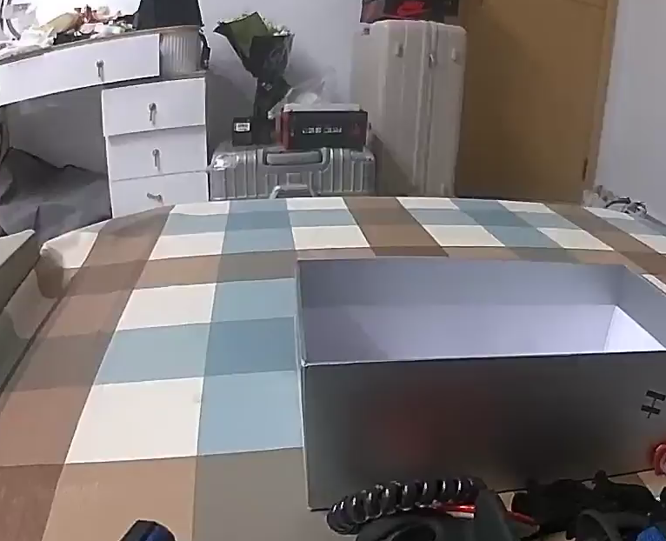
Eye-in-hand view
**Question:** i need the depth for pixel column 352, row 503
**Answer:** 0.5 ft

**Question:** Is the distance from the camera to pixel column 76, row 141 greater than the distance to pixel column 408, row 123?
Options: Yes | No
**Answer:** Yes

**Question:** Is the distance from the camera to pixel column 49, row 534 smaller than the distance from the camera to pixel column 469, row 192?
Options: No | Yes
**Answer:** Yes

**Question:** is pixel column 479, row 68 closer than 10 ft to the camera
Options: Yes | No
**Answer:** Yes

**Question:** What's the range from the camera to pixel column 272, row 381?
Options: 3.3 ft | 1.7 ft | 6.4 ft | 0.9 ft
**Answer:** 0.9 ft

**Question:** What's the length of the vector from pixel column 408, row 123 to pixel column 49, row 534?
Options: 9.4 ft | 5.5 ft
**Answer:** 5.5 ft

